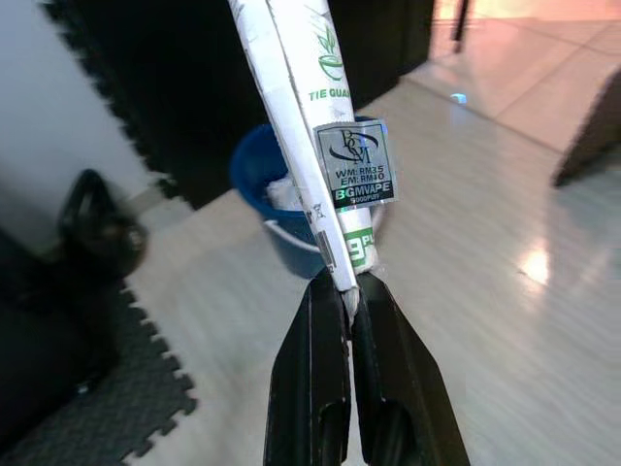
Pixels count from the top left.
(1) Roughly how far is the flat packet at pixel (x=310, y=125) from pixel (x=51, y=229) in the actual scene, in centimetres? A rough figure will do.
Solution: 100
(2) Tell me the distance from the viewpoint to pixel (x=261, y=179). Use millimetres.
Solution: 824
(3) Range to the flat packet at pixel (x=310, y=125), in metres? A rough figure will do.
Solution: 0.10
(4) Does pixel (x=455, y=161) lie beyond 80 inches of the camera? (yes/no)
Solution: no
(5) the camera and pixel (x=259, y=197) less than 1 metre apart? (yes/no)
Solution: yes
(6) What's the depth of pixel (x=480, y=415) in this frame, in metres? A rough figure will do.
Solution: 0.67
